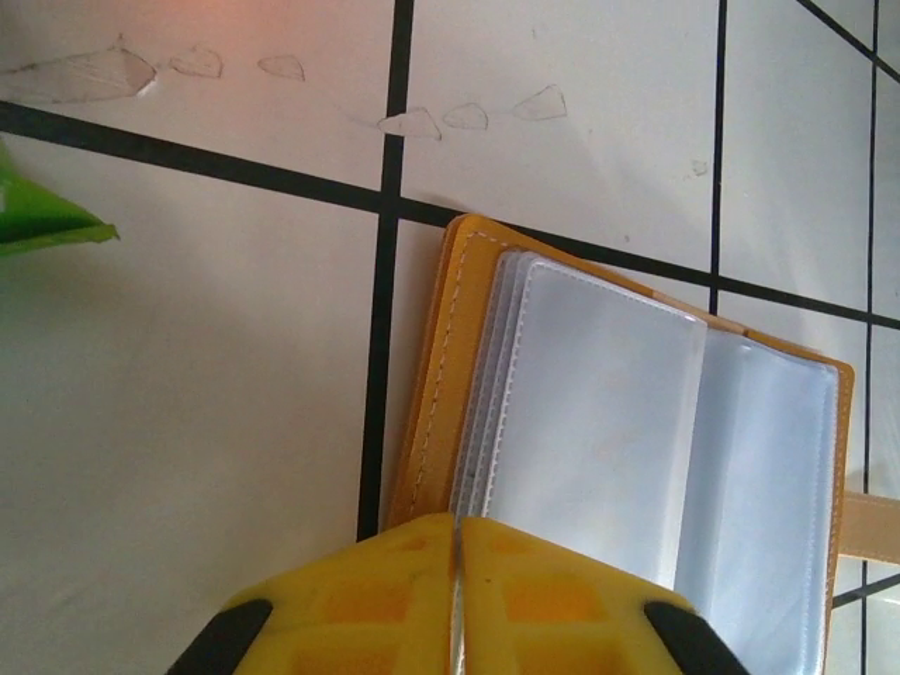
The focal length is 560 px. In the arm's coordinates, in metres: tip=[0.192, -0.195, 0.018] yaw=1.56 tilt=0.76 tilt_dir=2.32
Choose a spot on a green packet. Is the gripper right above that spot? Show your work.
Green packet: pixel (38, 218)
Going straight down, the gripper lands at: (422, 527)
Gap right in the image ~ -0.059 m
Gap up in the image ~ 0.046 m
Image right, in the arm's axes = (cos(yaw), sin(yaw)) = (cos(1.56), sin(1.56)) = (0.011, 1.000)
Image up, in the arm's axes = (-sin(yaw), cos(yaw)) = (-1.000, 0.011)
Move = gap right * image right + gap up * image up = -0.059 * (0.011, 1.000) + 0.046 * (-1.000, 0.011) = (-0.047, -0.058) m
Target = tip + move = (0.192, -0.195) + (-0.047, -0.058) = (0.145, -0.253) m
Distance to move = sqrt((-0.047)**2 + (-0.058)**2) = 0.075 m
Lined up (within 0.02 m)? 0.075 >= 0.02, so no
